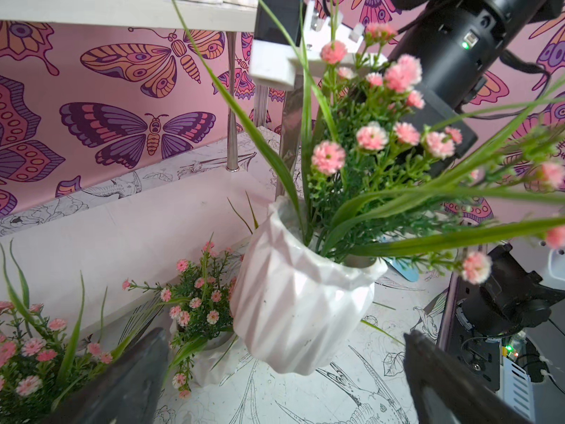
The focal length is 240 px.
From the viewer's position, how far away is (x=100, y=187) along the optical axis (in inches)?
21.12

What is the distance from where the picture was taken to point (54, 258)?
326 millimetres

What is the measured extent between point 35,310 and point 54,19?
0.663ft

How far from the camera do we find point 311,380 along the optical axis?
1.057ft

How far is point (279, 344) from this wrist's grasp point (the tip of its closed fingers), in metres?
0.051

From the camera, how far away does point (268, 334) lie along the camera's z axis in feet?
0.466

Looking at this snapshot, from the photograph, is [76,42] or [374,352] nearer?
[374,352]

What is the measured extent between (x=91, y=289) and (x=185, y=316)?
182 mm

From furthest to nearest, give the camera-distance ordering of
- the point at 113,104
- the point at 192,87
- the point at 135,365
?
the point at 192,87 > the point at 113,104 > the point at 135,365

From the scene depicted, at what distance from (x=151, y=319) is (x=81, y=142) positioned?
0.400 meters

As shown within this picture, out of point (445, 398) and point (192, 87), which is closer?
point (445, 398)

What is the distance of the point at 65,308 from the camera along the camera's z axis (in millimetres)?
282

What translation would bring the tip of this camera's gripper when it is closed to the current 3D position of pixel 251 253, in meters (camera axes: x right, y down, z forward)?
(-0.022, -0.024, 0.057)

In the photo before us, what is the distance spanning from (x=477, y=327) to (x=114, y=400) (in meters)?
0.503

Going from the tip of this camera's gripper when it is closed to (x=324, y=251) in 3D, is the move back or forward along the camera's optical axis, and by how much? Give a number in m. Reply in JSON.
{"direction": "forward", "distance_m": 0.041}

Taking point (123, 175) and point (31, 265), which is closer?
point (31, 265)

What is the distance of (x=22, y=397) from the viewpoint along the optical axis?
166 mm

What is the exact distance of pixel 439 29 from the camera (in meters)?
0.142

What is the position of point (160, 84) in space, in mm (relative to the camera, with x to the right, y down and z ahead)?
(-290, -284, 567)

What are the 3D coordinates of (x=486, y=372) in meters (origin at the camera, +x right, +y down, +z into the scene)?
(0.301, 0.220, 0.348)

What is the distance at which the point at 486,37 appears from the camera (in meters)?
0.133

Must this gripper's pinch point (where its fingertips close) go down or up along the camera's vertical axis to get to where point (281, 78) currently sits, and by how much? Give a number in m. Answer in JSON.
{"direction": "up", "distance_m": 0.129}

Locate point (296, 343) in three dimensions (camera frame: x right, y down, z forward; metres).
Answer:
(0.008, 0.071, 0.139)

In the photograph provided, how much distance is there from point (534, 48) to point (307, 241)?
59.9cm

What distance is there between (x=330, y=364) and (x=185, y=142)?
0.632 metres

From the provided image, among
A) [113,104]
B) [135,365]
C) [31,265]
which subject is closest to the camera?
[135,365]

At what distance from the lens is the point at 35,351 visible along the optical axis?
0.580 feet
